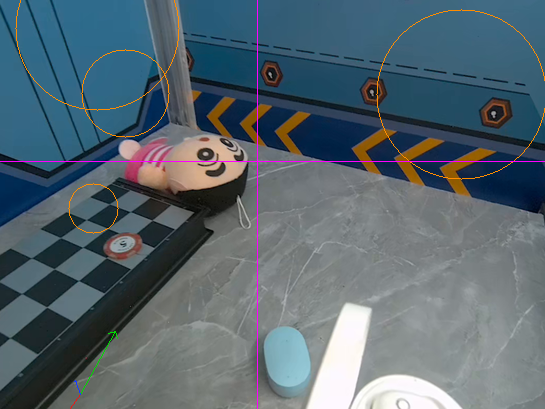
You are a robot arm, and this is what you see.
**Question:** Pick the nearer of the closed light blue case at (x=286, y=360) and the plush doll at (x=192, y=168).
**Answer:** closed light blue case

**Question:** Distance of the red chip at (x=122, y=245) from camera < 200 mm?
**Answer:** no

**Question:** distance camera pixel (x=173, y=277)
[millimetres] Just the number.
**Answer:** 426

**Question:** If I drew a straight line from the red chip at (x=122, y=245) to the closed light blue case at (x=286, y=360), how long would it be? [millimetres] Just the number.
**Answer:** 227

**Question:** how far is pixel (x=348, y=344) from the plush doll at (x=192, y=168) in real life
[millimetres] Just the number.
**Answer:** 399

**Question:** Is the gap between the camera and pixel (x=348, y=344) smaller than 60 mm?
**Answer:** no

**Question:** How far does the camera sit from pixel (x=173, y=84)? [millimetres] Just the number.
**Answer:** 769

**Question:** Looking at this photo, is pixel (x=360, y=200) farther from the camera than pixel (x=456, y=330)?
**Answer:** yes

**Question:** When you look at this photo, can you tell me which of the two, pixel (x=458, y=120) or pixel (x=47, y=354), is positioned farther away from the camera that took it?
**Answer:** pixel (x=458, y=120)

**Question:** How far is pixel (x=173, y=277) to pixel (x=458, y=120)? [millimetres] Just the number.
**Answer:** 496

